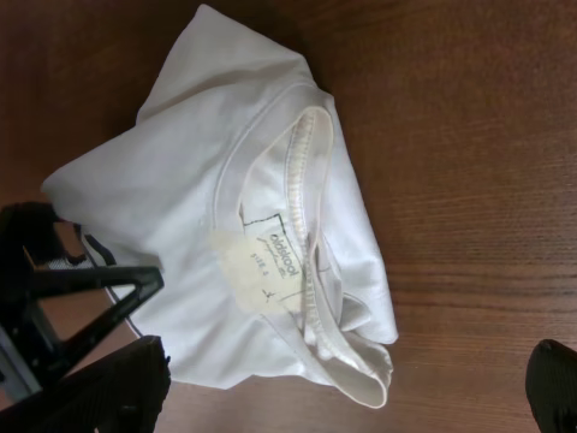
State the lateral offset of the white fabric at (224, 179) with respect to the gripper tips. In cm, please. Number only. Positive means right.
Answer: -6.9
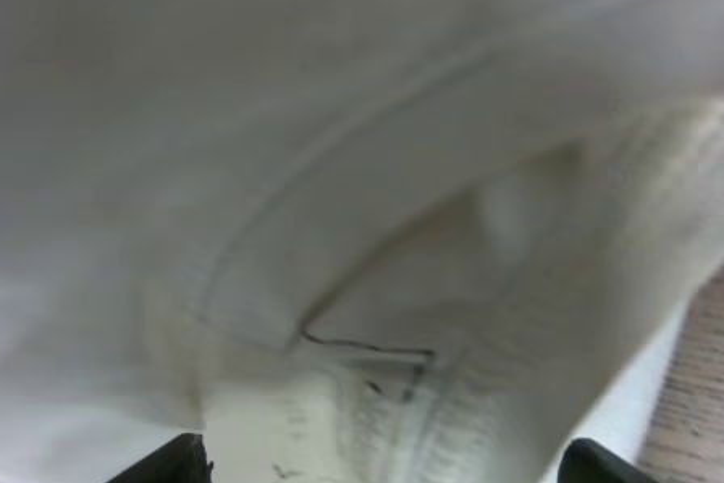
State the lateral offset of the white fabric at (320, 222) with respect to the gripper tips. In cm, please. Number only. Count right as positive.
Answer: -1.6
